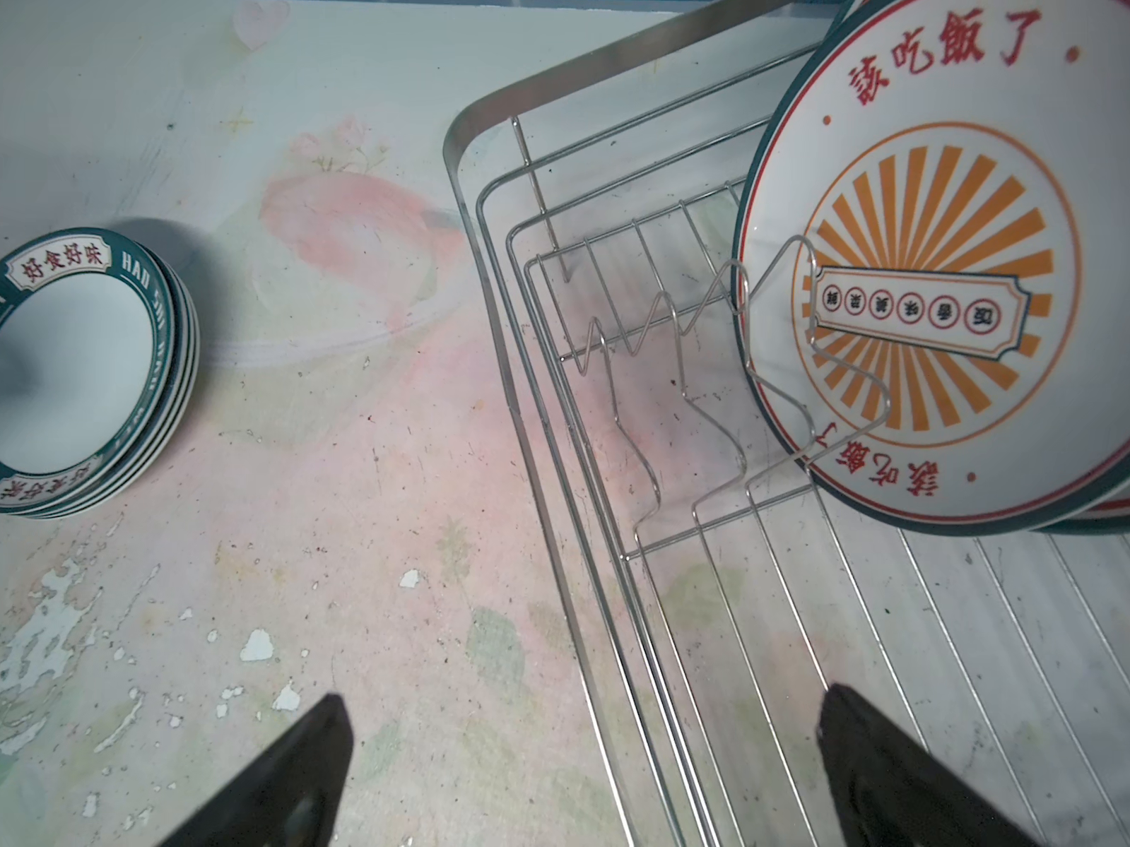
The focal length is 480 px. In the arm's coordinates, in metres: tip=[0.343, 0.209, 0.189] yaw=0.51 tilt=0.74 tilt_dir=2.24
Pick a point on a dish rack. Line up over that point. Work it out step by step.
Dish rack: at (1046, 654)
Where the gripper would land: (620, 629)
Gap right in the image: about 0.210 m
Gap up in the image: about -0.011 m
Image right, in the arm's axes = (cos(yaw), sin(yaw)) = (cos(0.51), sin(0.51)) = (0.873, 0.488)
Image up, in the arm's axes = (-sin(yaw), cos(yaw)) = (-0.488, 0.873)
Move = gap right * image right + gap up * image up = 0.210 * (0.873, 0.488) + (-0.011) * (-0.488, 0.873) = (0.189, 0.093) m
New position = tip + move = (0.343, 0.209) + (0.189, 0.093) = (0.532, 0.302) m
Length of the move = sqrt(0.189^2 + 0.093^2) = 0.211 m
Already lined up (within 0.02 m)? 0.211 >= 0.02, so no
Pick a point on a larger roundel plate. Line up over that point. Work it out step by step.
Larger roundel plate: at (999, 156)
Where the gripper would land: (620, 629)
Gap right in the image: about 0.131 m
Gap up in the image: about 0.144 m
Image right, in the arm's axes = (cos(yaw), sin(yaw)) = (cos(0.51), sin(0.51)) = (0.873, 0.488)
Image up, in the arm's axes = (-sin(yaw), cos(yaw)) = (-0.488, 0.873)
Move = gap right * image right + gap up * image up = 0.131 * (0.873, 0.488) + 0.144 * (-0.488, 0.873) = (0.044, 0.190) m
New position = tip + move = (0.343, 0.209) + (0.044, 0.190) = (0.387, 0.399) m
Length of the move = sqrt(0.044^2 + 0.190^2) = 0.195 m
Already lined up (within 0.02 m)? 0.195 >= 0.02, so no
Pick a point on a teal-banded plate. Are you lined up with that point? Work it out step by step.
Teal-banded plate: at (52, 345)
Where the gripper would land: (620, 629)
Gap right in the image: about -0.379 m
Gap up in the image: about 0.172 m
Image right, in the arm's axes = (cos(yaw), sin(yaw)) = (cos(0.51), sin(0.51)) = (0.873, 0.488)
Image up, in the arm's axes = (-sin(yaw), cos(yaw)) = (-0.488, 0.873)
Move = gap right * image right + gap up * image up = -0.379 * (0.873, 0.488) + 0.172 * (-0.488, 0.873) = (-0.415, -0.035) m
New position = tip + move = (0.343, 0.209) + (-0.415, -0.035) = (-0.072, 0.174) m
Length of the move = sqrt((-0.415)^2 + (-0.035)^2) = 0.416 m
Lined up (within 0.02 m)? 0.416 >= 0.02, so no
